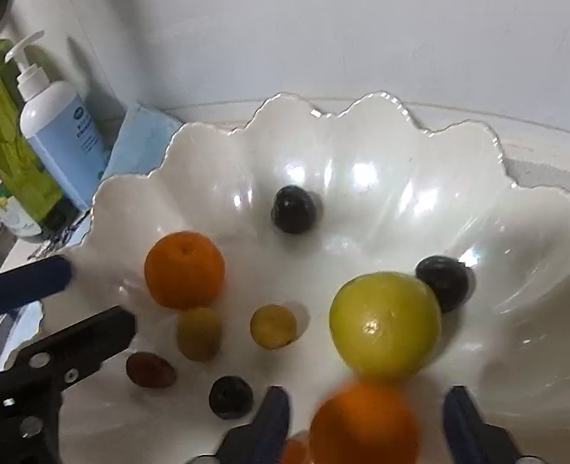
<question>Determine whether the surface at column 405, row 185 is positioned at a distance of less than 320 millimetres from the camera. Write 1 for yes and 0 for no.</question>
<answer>1</answer>
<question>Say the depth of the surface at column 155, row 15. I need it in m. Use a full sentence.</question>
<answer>In camera coordinates, the surface at column 155, row 15 has a depth of 0.222 metres.</answer>
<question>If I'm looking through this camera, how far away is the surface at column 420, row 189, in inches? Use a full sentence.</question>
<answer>The surface at column 420, row 189 appears at a camera distance of 7.5 inches.</answer>
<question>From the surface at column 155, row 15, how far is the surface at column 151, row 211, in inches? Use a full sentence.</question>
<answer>The distance separating the surface at column 155, row 15 and the surface at column 151, row 211 is roughly 5.6 inches.</answer>
